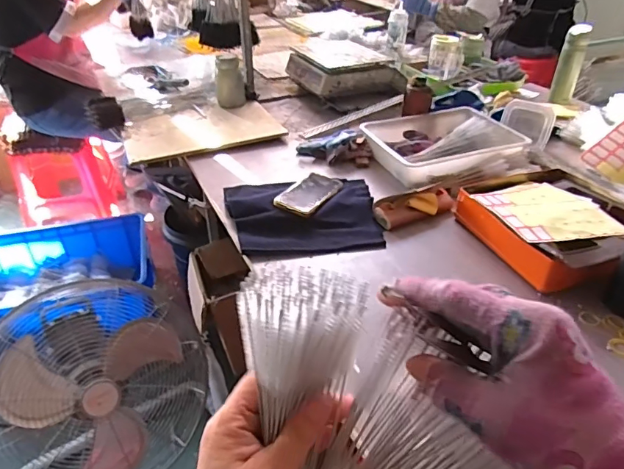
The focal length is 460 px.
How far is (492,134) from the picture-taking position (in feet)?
3.393

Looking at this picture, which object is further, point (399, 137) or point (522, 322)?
point (399, 137)

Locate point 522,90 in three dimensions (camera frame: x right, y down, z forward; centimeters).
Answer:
(65.8, -45.2, 145.2)

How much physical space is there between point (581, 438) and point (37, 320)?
1080 millimetres

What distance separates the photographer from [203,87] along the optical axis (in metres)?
1.345

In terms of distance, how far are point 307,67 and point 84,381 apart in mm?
956

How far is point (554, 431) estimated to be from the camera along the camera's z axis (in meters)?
0.202

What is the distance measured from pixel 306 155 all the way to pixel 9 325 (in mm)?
740

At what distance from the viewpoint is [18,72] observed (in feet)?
4.855

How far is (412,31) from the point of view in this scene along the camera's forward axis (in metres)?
2.009

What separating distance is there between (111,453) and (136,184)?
1.337 metres

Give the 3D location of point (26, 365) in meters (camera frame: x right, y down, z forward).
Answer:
(-0.577, 0.265, 0.940)

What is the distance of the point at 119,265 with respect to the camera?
5.243 feet

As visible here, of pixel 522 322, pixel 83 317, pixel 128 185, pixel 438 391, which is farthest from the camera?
pixel 128 185

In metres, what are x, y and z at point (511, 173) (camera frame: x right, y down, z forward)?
(0.404, -0.124, 0.940)

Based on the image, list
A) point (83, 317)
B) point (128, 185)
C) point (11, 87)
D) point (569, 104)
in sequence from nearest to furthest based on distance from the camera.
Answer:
1. point (83, 317)
2. point (569, 104)
3. point (11, 87)
4. point (128, 185)

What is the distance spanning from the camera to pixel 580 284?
690 millimetres

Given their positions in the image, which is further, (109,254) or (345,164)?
(109,254)

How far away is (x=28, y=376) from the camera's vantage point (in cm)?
93.8

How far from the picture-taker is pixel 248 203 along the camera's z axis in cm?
86.1

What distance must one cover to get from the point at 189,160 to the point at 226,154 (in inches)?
3.32

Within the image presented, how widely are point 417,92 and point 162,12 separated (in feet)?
4.226

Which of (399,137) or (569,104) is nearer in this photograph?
(399,137)
